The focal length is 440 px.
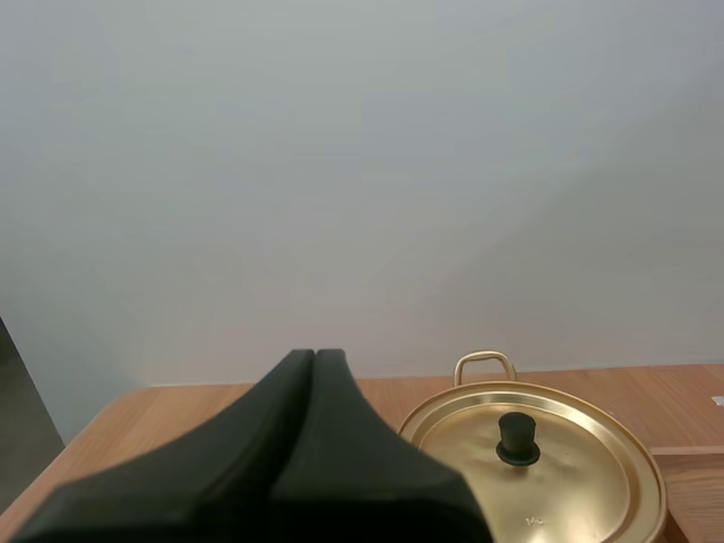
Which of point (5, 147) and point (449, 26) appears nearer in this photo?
point (449, 26)

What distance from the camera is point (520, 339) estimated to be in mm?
493

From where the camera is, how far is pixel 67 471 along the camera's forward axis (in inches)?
16.54

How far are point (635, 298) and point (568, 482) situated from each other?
0.27 m

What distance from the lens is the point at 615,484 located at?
27.3 cm

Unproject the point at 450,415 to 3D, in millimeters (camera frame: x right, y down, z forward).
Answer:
(64, 116, 350)

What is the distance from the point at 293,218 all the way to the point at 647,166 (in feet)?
1.15

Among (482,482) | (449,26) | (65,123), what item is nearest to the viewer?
(482,482)

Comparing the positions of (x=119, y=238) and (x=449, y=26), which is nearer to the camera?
(x=449, y=26)

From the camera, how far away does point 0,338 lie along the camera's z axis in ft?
1.94

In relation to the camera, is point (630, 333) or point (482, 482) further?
point (630, 333)

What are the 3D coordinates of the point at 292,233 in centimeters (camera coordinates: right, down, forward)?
(-8.2, -3.9, 46.6)

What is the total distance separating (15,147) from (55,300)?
0.17 meters

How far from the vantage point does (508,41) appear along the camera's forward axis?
1.270 ft

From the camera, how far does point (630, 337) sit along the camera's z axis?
484 millimetres

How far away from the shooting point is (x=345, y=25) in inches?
15.37

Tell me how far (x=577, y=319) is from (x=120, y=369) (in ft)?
1.79

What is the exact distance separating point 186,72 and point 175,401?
0.36 meters

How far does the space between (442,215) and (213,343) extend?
0.30 metres

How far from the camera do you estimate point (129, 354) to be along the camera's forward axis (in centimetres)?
53.4

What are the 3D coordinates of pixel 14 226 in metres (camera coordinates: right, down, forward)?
(-0.392, -0.048, 0.479)

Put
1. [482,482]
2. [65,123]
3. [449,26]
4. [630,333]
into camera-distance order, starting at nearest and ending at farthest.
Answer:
[482,482]
[449,26]
[65,123]
[630,333]

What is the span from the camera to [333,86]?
410 millimetres
